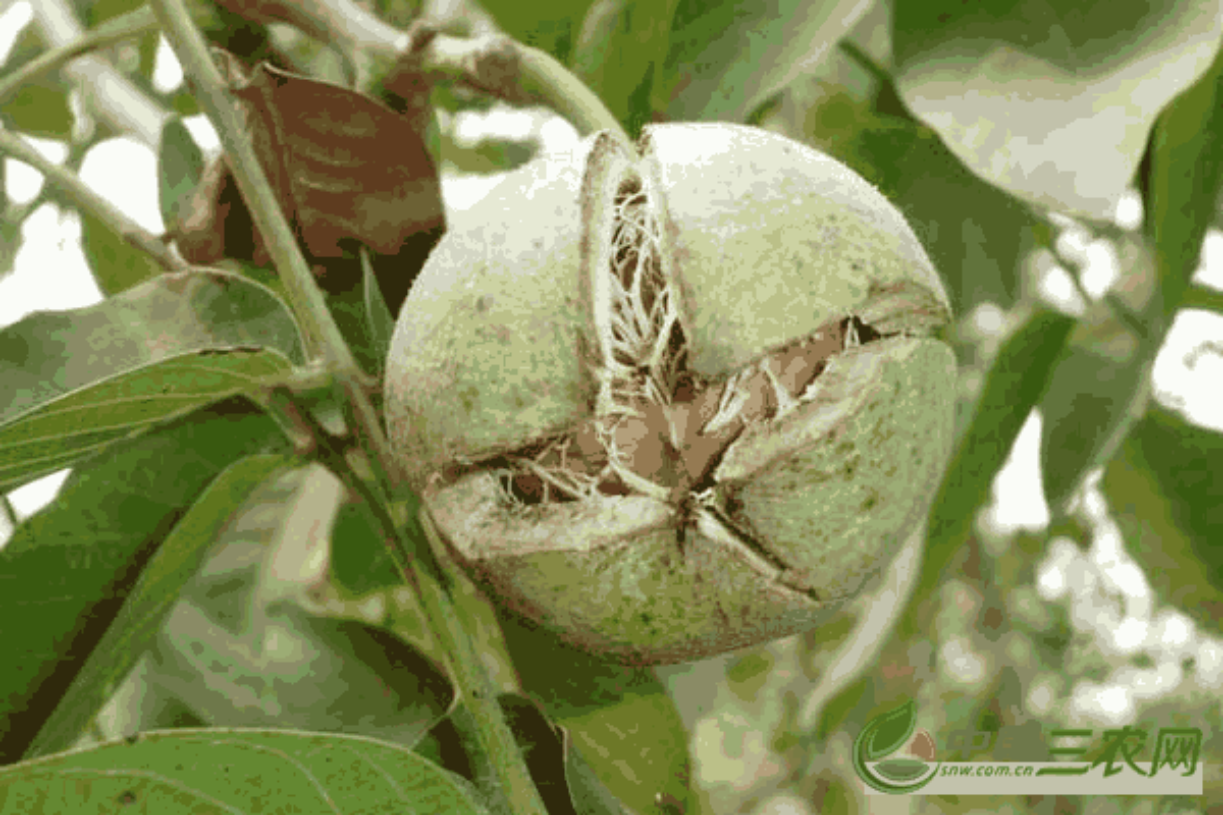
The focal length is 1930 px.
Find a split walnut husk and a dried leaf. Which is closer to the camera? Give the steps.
Split walnut husk: at (675, 390), depth: about 16.5 cm
Dried leaf: at (321, 174), depth: about 20.0 cm
Compare the depths: 16.5 < 20.0
Closer to the camera: split walnut husk
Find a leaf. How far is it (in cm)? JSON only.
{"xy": [987, 441], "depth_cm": 23.6}
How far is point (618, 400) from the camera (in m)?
0.164
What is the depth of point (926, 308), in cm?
17.0
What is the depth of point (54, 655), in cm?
17.6
